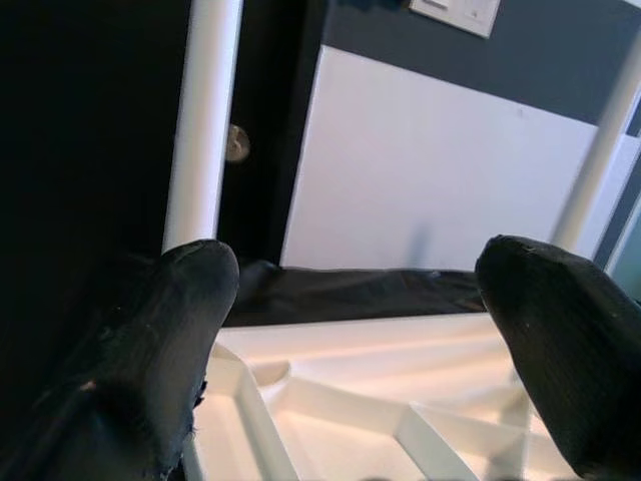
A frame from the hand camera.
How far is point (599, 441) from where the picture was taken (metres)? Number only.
0.064

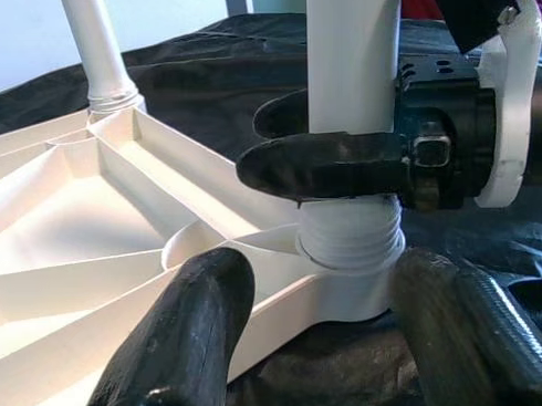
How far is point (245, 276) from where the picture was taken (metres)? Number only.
0.094

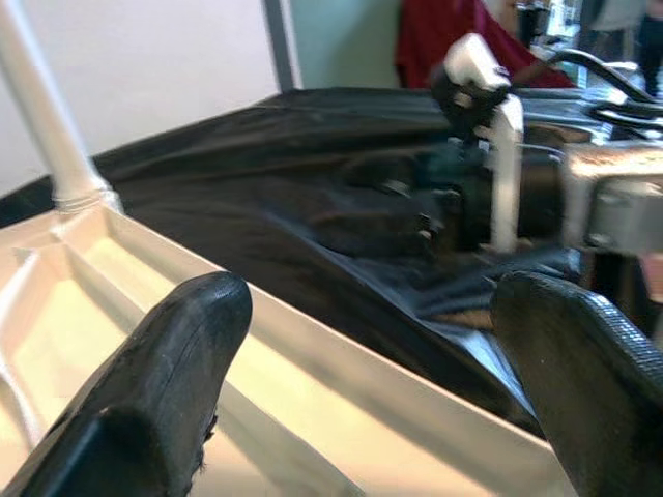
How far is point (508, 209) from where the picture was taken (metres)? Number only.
0.227

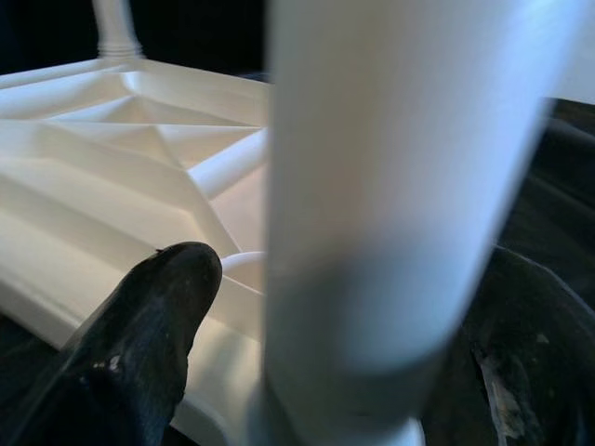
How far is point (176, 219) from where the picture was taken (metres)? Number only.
0.202

